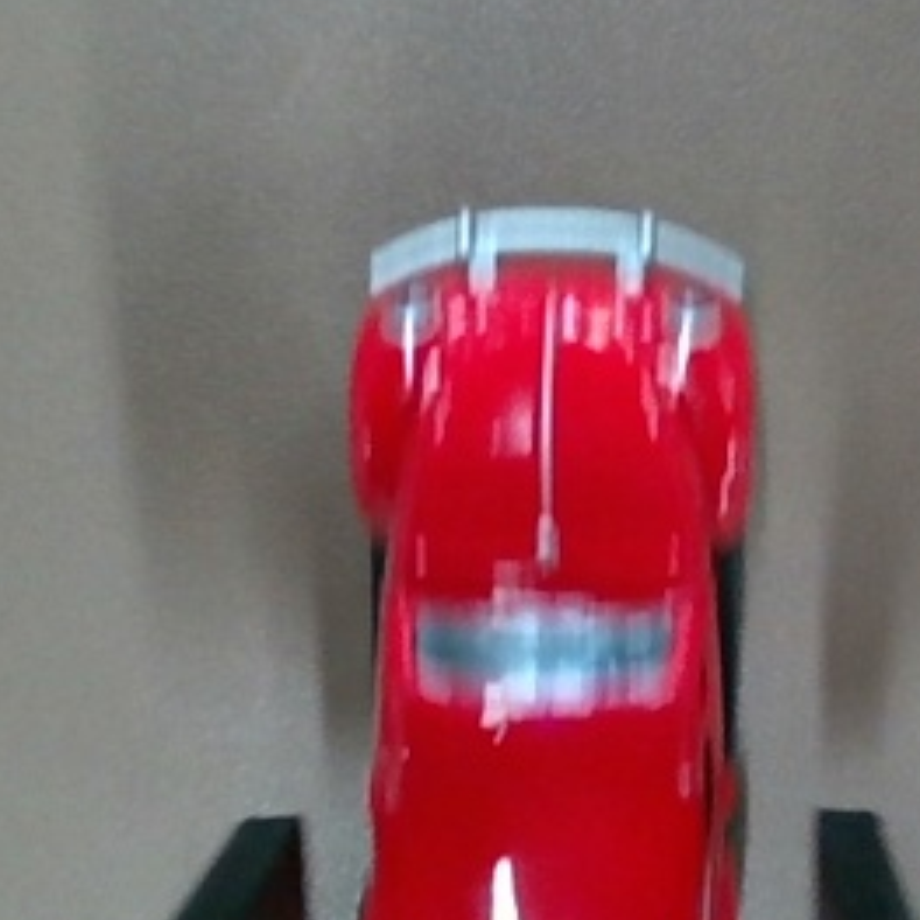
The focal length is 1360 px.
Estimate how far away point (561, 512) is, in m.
0.13
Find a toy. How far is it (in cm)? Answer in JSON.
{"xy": [554, 358], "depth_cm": 13.5}
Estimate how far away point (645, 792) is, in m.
0.13
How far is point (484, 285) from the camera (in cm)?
14.2
